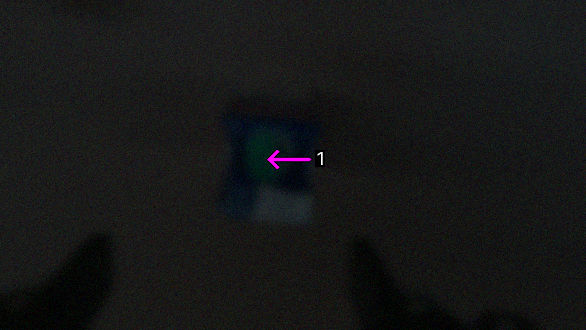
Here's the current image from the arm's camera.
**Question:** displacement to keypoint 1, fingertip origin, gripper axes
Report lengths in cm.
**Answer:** right 1.9, up 1.9, forward 10.5

